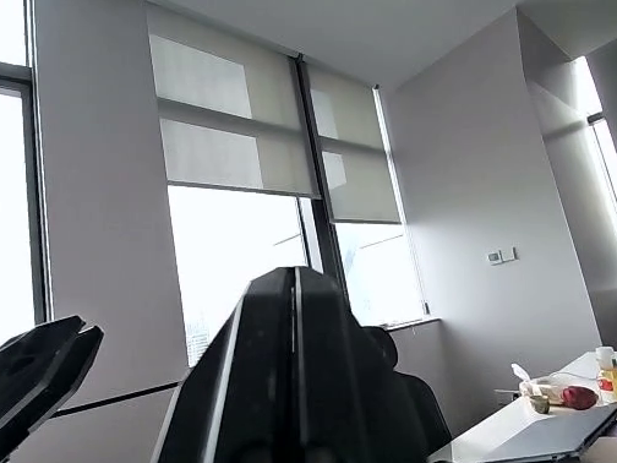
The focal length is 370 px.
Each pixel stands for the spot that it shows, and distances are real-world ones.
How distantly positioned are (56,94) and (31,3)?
41.0 cm

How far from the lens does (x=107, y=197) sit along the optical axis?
4.774ft

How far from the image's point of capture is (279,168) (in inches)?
85.64

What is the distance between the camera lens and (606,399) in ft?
3.142

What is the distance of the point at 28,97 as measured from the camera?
1.465m

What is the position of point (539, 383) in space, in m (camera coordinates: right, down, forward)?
(0.764, 0.506, 1.218)

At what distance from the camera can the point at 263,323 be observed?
0.068 meters

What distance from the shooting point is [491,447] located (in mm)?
919

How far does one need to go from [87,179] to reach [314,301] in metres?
1.618

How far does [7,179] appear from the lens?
53.45 inches

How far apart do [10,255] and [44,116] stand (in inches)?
20.74

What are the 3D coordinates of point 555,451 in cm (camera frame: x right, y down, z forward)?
(49.6, 44.1, 72.9)

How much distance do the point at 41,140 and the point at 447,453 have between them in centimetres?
167.3

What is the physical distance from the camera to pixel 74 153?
1.429 m

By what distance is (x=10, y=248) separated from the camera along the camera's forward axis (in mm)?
1300

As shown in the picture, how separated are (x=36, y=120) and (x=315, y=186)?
1.403 meters

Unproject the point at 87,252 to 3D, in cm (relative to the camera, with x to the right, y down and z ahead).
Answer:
(-81.2, 8.0, 135.5)

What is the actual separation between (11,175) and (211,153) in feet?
2.716
